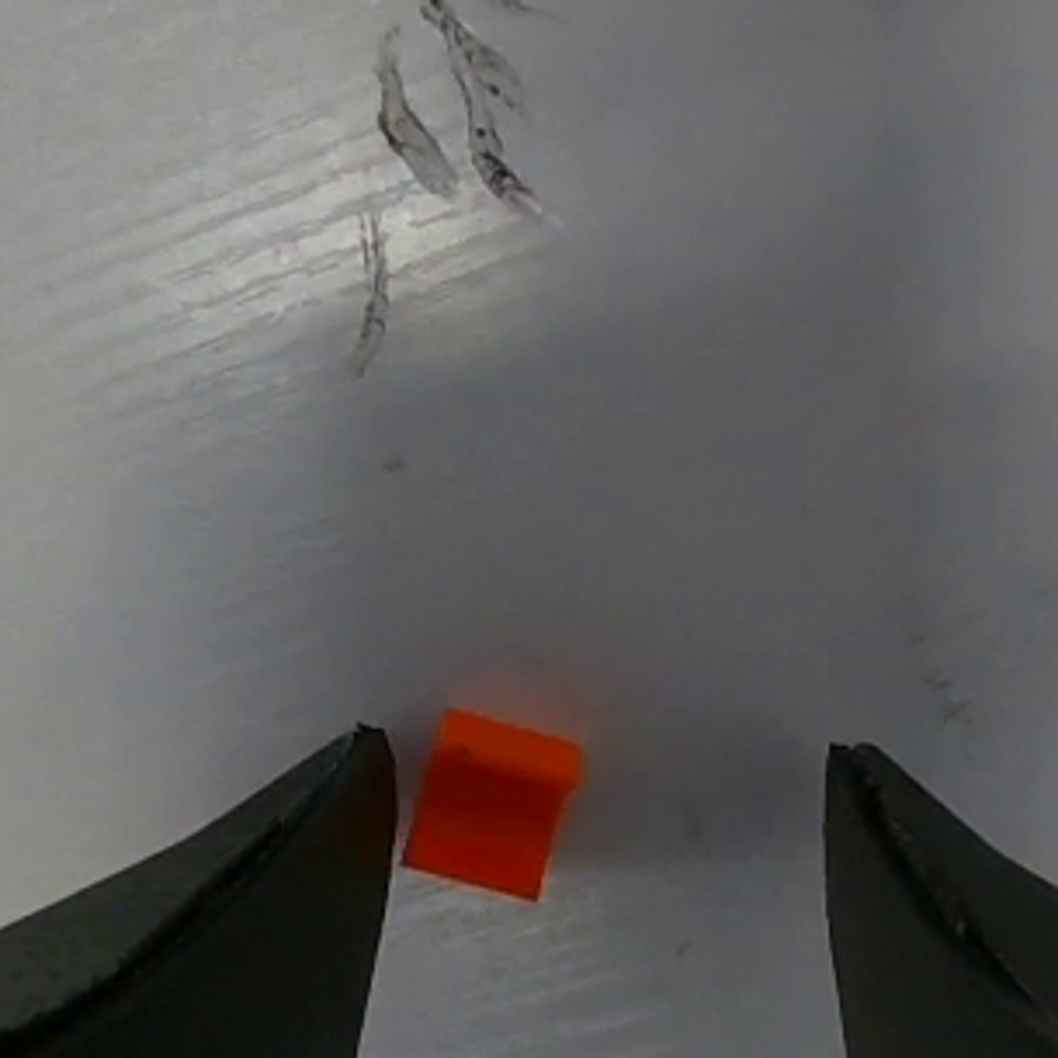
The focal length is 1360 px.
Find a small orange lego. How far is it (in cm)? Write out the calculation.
Pixel: (497, 789)
Edge pixels: (471, 882), (517, 725)
Size in pixels = √((517 - 471)² + (882 - 725)²) = 164 px
Real size ≈ 1.8 cm
Distance from the camera = focal length · real size / size in pixels = 1360 · 1.8 / 164 = 14.9 cm
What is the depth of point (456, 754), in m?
0.150
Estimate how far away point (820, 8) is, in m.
0.130
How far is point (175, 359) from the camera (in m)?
0.138
